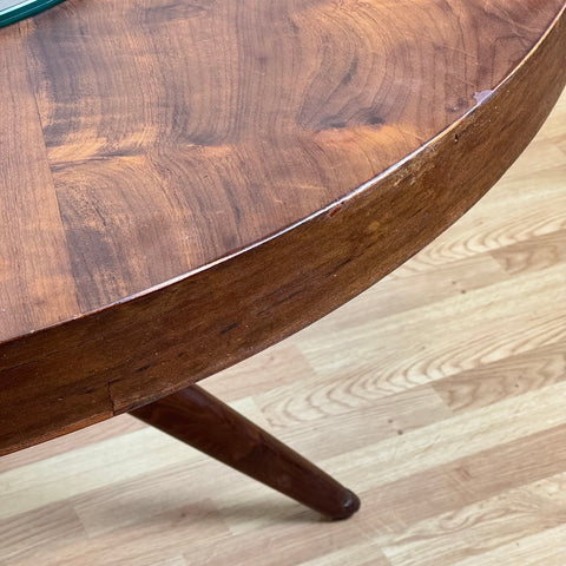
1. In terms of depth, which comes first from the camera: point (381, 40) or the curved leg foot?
point (381, 40)
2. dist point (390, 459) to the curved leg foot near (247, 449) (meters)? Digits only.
0.260
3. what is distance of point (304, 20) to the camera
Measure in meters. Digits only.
1.118
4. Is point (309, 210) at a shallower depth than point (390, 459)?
yes
